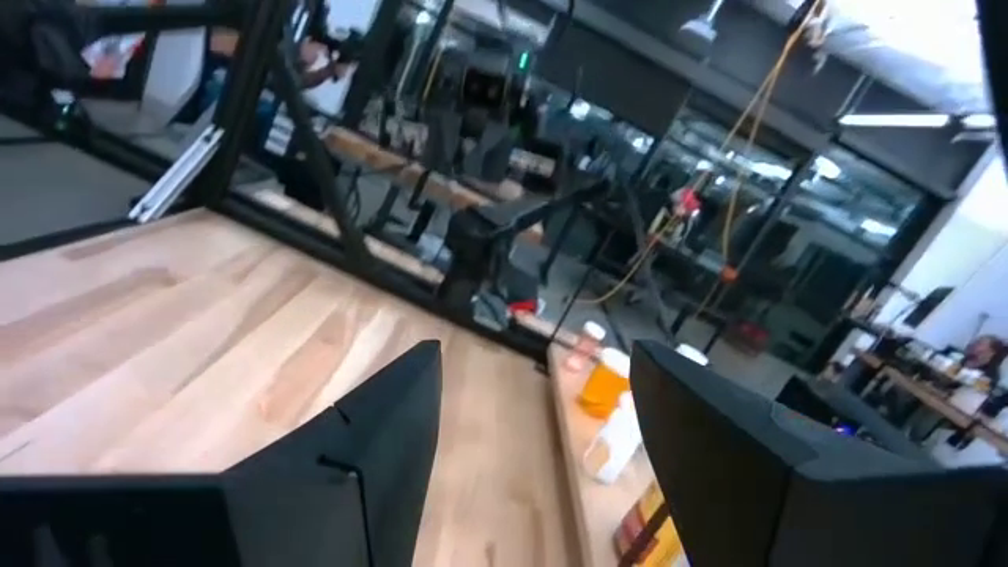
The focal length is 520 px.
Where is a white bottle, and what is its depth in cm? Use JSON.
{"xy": [615, 446], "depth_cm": 43.8}
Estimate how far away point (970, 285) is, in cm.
352.2
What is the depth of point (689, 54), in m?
3.853
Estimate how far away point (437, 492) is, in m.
0.412
